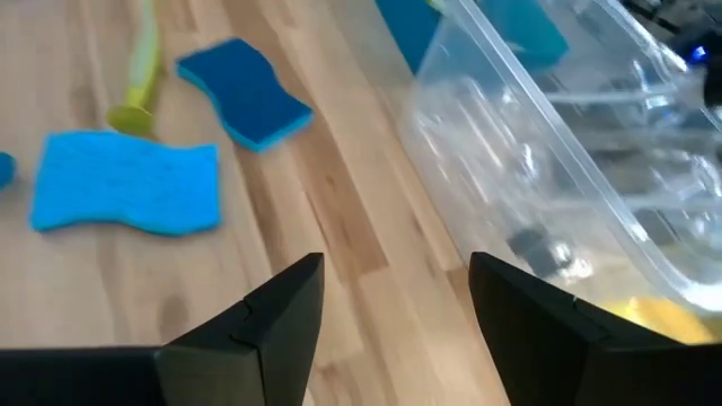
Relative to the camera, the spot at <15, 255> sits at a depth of 21.4 centimeters.
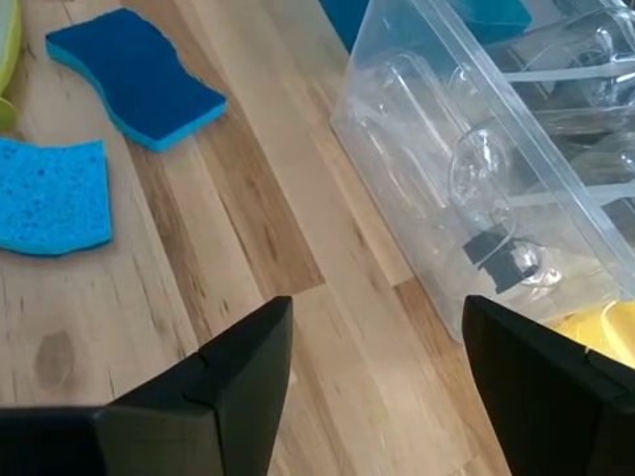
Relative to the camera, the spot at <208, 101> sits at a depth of 30.8 centimeters.
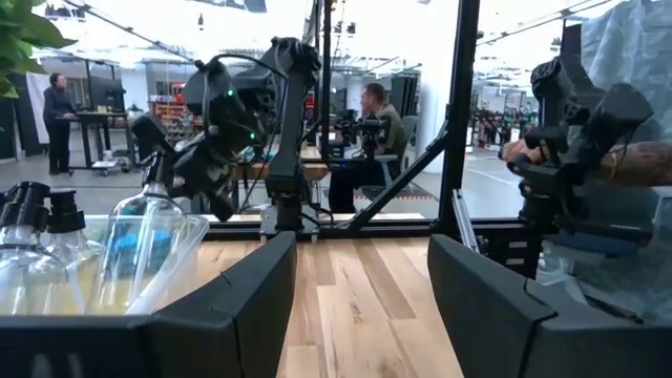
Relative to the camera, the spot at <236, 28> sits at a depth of 455.5 centimeters.
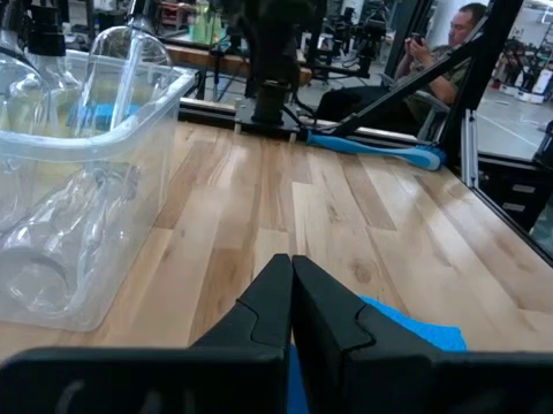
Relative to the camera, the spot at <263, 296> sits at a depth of 7.7 centimeters.
